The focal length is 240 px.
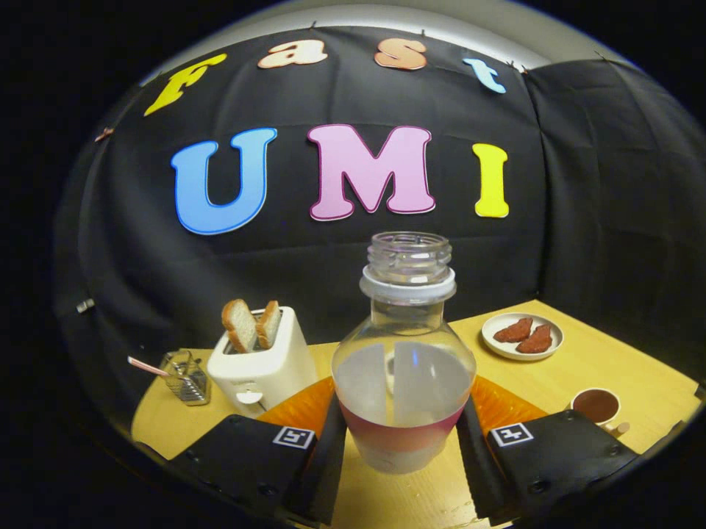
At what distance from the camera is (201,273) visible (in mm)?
549

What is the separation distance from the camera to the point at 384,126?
1.860 feet

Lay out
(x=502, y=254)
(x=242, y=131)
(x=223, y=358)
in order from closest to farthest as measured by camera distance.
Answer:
(x=223, y=358) < (x=242, y=131) < (x=502, y=254)

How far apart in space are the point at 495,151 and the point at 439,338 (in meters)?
0.871

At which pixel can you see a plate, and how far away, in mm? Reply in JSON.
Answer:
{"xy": [522, 336], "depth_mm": 415}

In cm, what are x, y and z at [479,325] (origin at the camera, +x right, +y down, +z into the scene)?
(32.2, 18.3, 54.1)

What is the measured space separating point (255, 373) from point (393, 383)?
8.82 inches

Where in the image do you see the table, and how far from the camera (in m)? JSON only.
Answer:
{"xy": [589, 367], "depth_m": 0.253}

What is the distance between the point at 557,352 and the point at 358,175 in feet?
2.219

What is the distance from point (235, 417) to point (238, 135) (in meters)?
0.686

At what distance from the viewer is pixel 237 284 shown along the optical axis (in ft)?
1.883

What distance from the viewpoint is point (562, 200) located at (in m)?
0.694

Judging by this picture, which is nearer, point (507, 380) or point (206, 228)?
point (507, 380)

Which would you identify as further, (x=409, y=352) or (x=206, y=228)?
(x=206, y=228)

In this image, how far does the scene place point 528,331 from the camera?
0.421 metres

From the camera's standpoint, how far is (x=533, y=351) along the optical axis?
358 mm

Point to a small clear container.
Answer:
[186,376]

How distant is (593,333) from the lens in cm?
34.6

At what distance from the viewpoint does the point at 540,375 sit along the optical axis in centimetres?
29.9

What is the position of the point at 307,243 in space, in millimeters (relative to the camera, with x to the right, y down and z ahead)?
(-116, -59, 591)
